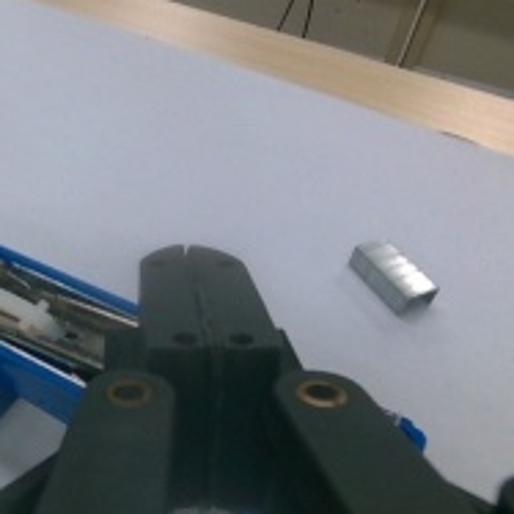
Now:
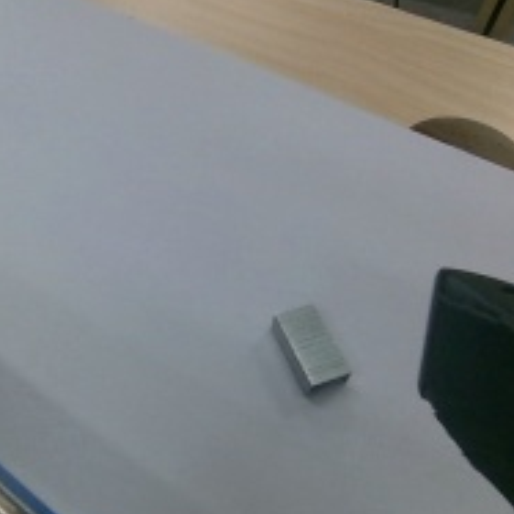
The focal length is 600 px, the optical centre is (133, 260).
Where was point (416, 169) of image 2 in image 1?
[430, 149]
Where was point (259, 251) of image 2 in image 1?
[317, 206]
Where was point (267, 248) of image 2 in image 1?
[324, 204]
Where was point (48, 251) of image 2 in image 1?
[115, 205]
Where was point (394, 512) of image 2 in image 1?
[510, 404]
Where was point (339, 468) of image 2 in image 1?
[448, 371]
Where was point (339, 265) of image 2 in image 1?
[391, 216]
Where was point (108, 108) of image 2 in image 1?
[144, 99]
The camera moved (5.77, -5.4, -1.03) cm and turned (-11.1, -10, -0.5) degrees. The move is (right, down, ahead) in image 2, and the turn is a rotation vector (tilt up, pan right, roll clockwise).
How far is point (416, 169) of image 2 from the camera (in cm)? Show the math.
Same point in image 1: (430, 149)
Lens distortion: small
Without the rotation = (430, 149) rotated by (11.1, 10, 0.5) degrees = (601, 5)
Disparity in x = 601 - 416 = 185 px
Pixels from centre = 601 - 133 = 468 px
Depth = (focal length * move right - pixels from centre * move ahead) / disparity = (600 * 5.77 - 468 * (-1.03)) / 185 = (3462 - (-482.04)) / 185 = 3944.04 / 185 = 21.3 cm
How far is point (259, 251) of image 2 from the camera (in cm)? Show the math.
Same point in image 1: (317, 206)
Lens distortion: small
Without the rotation = (317, 206) rotated by (11.1, 10, 0.5) degrees = (451, 78)
Disparity in x = 451 - 259 = 192 px
Pixels from centre = 451 - 133 = 318 px
Depth = (focal length * move right - pixels from centre * move ahead) / disparity = (600 * 5.77 - 318 * (-1.03)) / 192 = (3462 - (-327.54)) / 192 = 3789.54 / 192 = 19.7 cm
